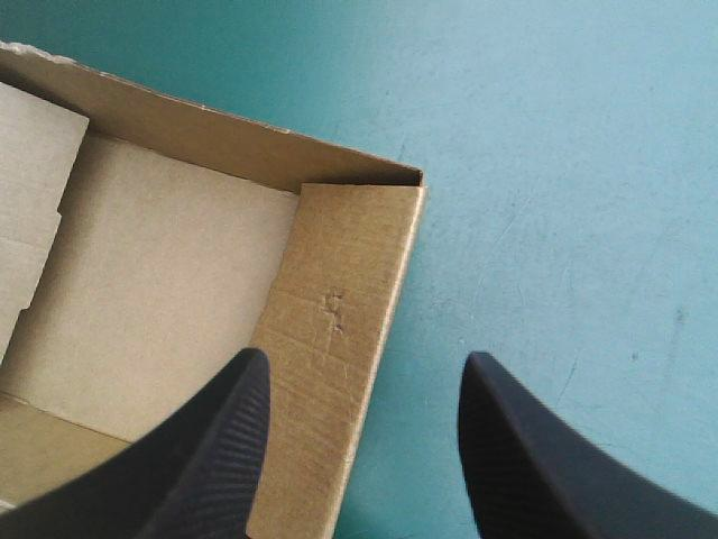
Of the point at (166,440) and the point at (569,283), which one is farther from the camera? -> the point at (569,283)
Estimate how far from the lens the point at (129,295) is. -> around 35.0 centimetres
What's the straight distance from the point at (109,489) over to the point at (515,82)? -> around 35.9 centimetres
